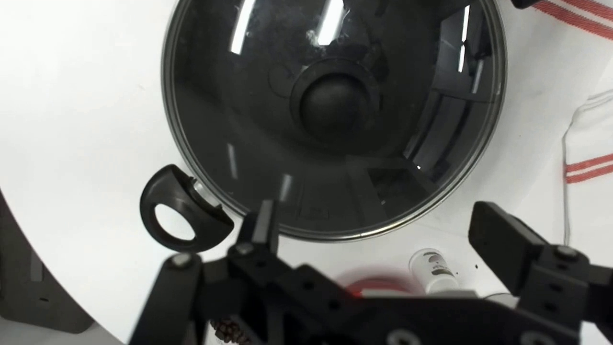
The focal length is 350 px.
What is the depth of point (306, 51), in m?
0.33
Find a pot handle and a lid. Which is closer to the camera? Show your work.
Pot handle: at (169, 190), depth ~ 29.3 cm
Lid: at (377, 142), depth ~ 35.8 cm
Depths: 29.3 < 35.8
Closer: pot handle
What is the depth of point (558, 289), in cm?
9.2
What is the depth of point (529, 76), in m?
0.36
